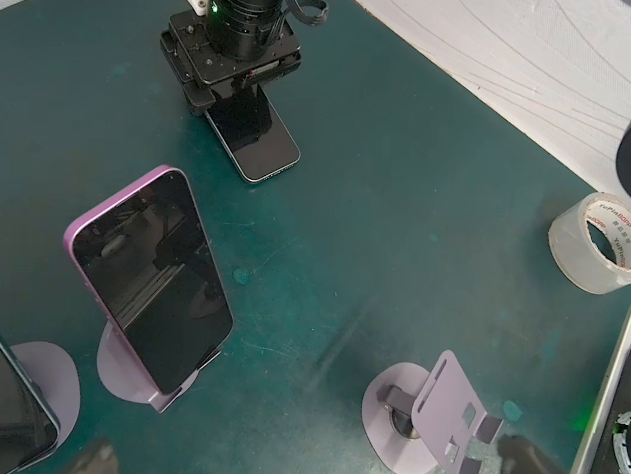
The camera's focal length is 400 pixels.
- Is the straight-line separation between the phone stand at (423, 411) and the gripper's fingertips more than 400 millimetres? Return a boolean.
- False
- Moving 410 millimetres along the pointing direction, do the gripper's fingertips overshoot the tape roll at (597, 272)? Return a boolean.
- True
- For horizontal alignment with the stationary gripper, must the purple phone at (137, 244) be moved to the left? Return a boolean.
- False
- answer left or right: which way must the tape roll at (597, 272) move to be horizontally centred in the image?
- Left
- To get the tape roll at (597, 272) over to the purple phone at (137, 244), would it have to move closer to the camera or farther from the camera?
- Closer
